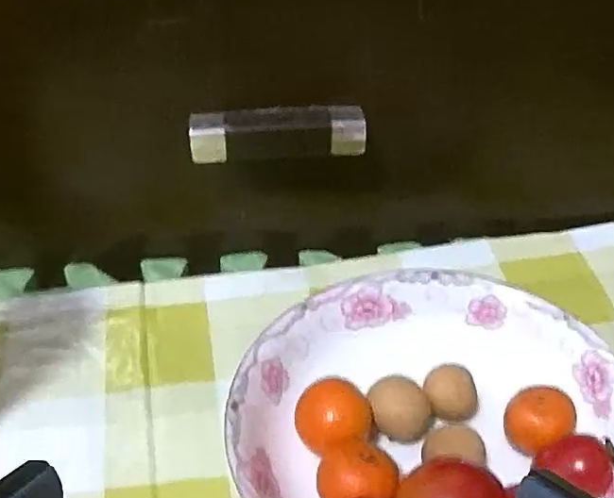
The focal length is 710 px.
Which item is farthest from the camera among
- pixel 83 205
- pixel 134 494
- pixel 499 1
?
pixel 83 205

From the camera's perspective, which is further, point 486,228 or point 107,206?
point 486,228

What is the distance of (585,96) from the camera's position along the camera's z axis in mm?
375

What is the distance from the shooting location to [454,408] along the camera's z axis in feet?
0.964

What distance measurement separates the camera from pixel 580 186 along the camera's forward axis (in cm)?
40.9

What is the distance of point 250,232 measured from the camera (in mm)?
401

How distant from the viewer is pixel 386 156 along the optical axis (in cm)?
38.3

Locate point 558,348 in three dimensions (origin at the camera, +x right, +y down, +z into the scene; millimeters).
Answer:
(120, 46, 320)

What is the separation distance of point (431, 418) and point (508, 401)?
0.036 meters

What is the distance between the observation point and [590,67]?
1.195 ft

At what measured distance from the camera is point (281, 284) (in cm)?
38.7

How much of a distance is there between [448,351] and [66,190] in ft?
0.718

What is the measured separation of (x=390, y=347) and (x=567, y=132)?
0.553 feet

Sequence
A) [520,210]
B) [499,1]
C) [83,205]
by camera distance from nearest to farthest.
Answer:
[499,1] → [83,205] → [520,210]

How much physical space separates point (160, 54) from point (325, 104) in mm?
88

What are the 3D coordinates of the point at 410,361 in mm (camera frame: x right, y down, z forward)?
(49, 53, 332)

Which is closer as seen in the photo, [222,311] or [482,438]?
[482,438]

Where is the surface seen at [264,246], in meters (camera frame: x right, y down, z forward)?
(-0.025, -0.001, 0.406)

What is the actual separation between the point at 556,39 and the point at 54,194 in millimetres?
285

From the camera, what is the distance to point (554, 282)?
38.6cm

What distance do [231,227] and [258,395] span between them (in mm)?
129

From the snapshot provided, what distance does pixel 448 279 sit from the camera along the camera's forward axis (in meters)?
0.344

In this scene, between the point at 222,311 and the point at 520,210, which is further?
the point at 520,210
